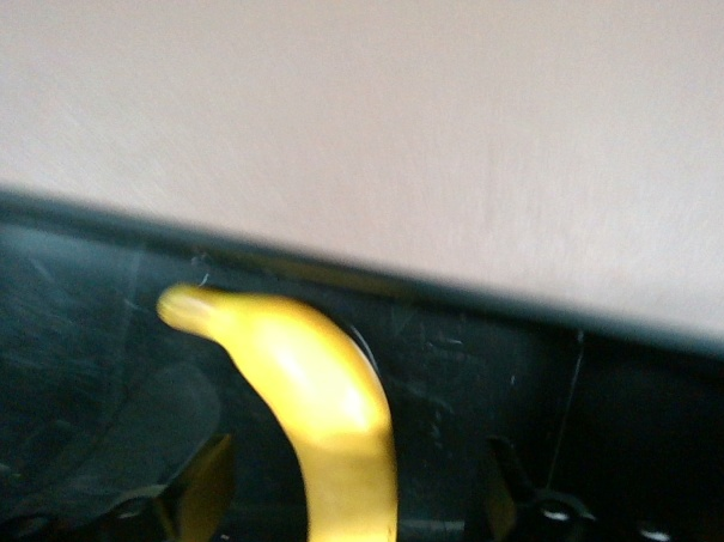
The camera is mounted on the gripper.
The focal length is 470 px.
finger-to-banana gap: 3 centimeters
